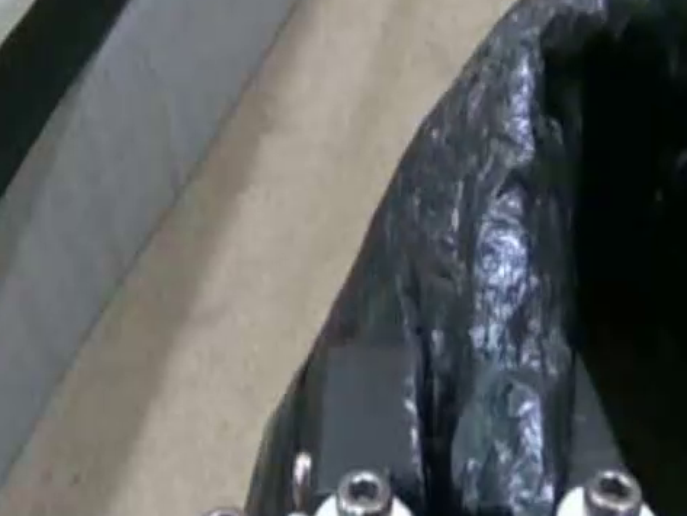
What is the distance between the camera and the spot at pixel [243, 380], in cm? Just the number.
65.0
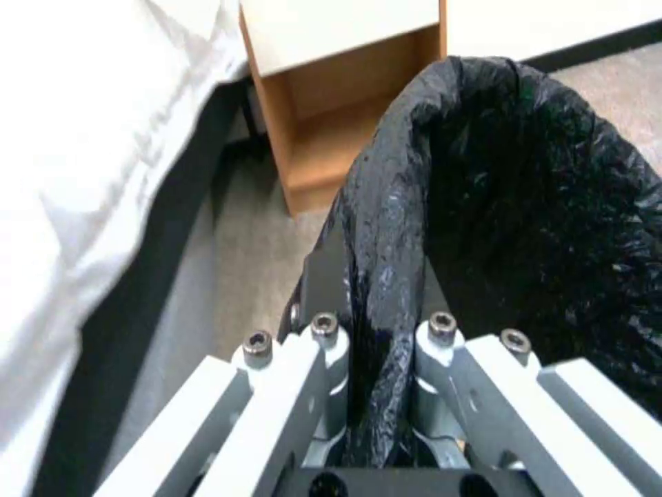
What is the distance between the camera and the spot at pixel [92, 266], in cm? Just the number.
27.2
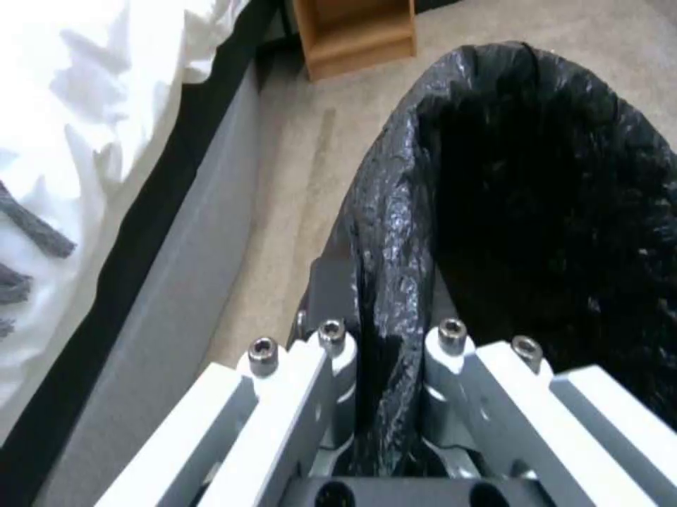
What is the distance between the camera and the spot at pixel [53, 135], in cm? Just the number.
34.8
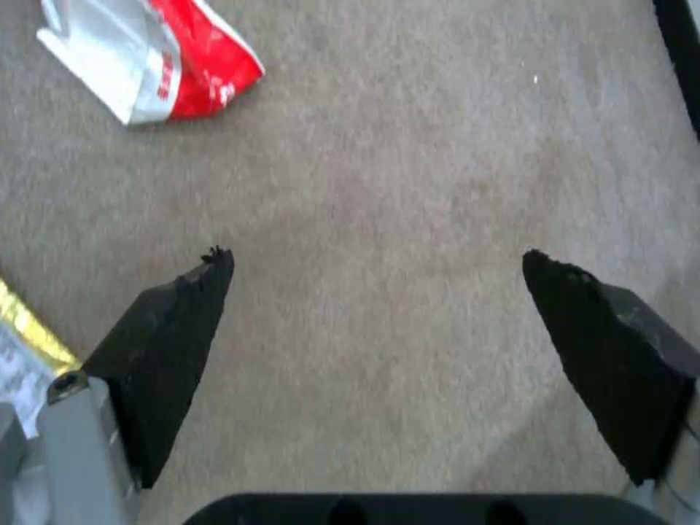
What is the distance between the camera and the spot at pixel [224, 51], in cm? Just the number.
28.0
